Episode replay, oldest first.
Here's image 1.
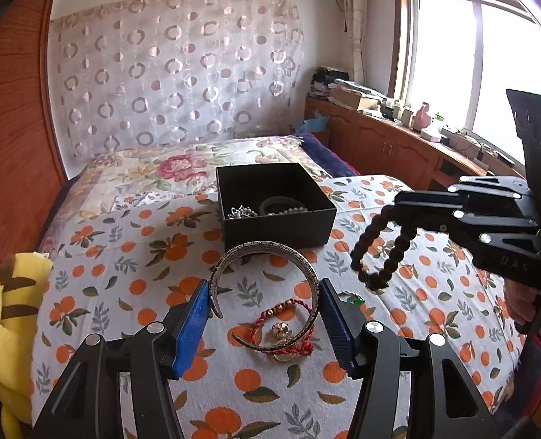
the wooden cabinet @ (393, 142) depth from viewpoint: 132.5 centimeters
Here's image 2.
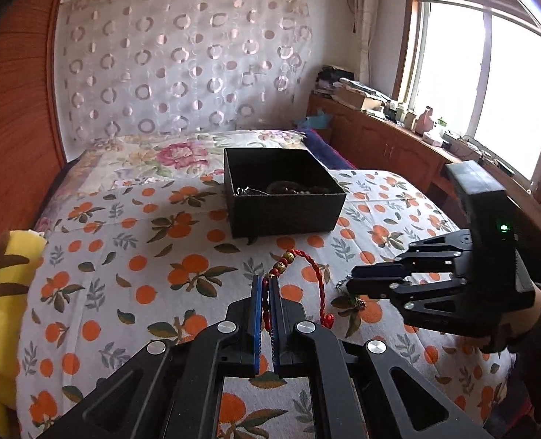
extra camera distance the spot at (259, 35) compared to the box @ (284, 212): 128.2 centimeters
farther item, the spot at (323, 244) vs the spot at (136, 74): the spot at (136, 74)
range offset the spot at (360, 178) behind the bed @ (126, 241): 20.0 centimeters
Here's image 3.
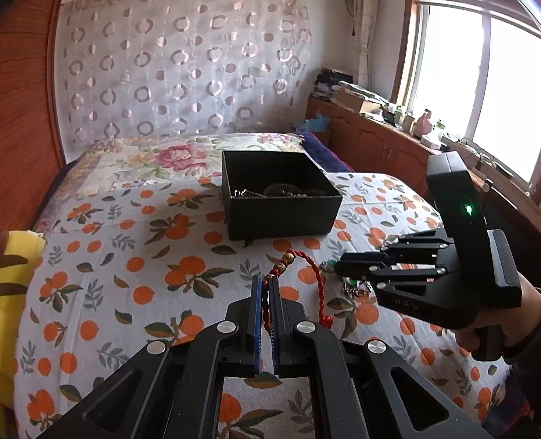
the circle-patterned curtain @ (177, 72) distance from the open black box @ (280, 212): 195.7 centimeters
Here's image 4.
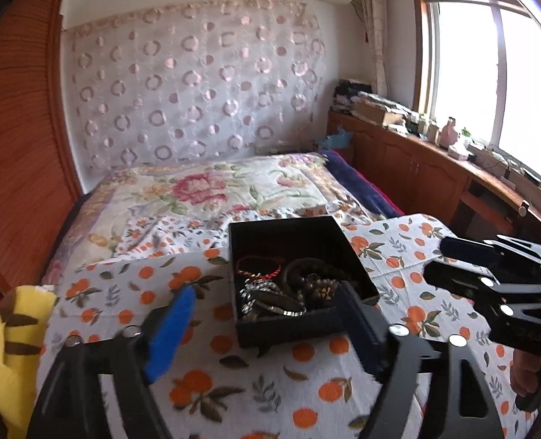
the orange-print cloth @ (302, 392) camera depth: 15.3 centimeters
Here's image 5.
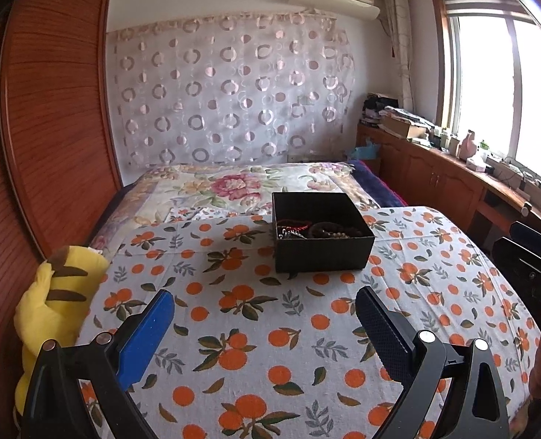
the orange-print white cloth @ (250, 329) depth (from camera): 22.0 centimeters
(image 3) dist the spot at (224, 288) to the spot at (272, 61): 216.7 centimeters
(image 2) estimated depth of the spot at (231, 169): 31.9 centimeters
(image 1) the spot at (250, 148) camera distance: 127.6 centimeters
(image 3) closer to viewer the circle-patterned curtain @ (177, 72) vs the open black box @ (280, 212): the open black box
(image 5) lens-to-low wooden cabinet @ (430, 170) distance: 128.6 centimeters
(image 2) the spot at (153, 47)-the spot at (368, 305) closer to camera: the spot at (368, 305)
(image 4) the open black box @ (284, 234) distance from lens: 27.0 centimeters
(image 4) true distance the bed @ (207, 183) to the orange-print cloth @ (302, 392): 104.0 centimeters
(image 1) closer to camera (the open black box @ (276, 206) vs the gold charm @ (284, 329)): the gold charm
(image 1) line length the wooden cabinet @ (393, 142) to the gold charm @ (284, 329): 155.0 centimeters
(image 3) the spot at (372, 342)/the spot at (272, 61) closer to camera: the spot at (372, 342)
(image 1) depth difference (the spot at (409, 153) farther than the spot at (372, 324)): 115.4 centimeters
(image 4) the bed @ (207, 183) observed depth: 107.8 centimeters
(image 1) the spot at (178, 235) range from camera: 27.9 centimeters
